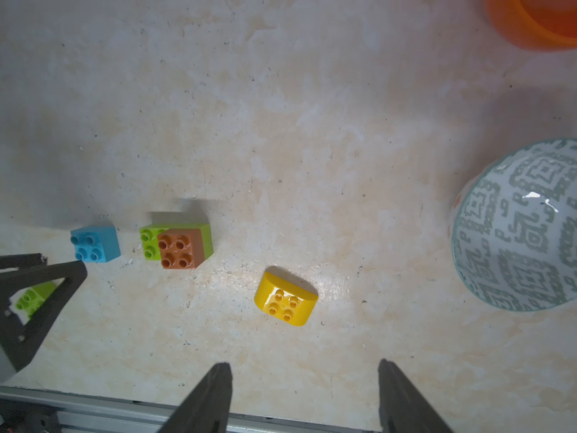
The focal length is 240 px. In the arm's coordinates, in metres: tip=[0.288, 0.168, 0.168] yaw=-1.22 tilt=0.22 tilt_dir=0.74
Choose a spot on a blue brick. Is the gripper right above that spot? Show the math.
Blue brick: pixel (95, 241)
Going straight down, the gripper lands at: (320, 237)
Offset right in the image ≈ -0.226 m
Offset up in the image ≈ -0.004 m
Image right, in the arm's axes = (cos(yaw), sin(yaw)) = (cos(-1.22), sin(-1.22)) = (0.344, -0.939)
Image up, in the arm's axes = (-sin(yaw), cos(yaw)) = (0.939, 0.344)
Move = offset right × image right + offset up × image up = -0.226 × (0.344, -0.939) + (-0.004) × (0.939, 0.344) = (-0.081, 0.211) m
Goal = tip + move = (0.288, 0.168) + (-0.081, 0.211) = (0.207, 0.379) m
Distance to move = √((-0.081)² + 0.211²) = 0.226 m
Lined up (within 0.02 m)? 0.226 ≥ 0.02, so no
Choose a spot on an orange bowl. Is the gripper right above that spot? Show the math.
Orange bowl: pixel (525, 21)
Going straight down, the gripper lands at: (320, 237)
Offset right in the image ≈ 0.118 m
Offset up in the image ≈ 0.144 m
Image right, in the arm's axes = (cos(yaw), sin(yaw)) = (cos(-1.22), sin(-1.22)) = (0.344, -0.939)
Image up, in the arm's axes = (-sin(yaw), cos(yaw)) = (0.939, 0.344)
Move = offset right × image right + offset up × image up = 0.118 × (0.344, -0.939) + 0.144 × (0.939, 0.344) = (0.176, -0.061) m
Goal = tip + move = (0.288, 0.168) + (0.176, -0.061) = (0.464, 0.107) m
Distance to move = √(0.176² + (-0.061)²) = 0.186 m
Lined up (within 0.02 m)? 0.186 ≥ 0.02, so no
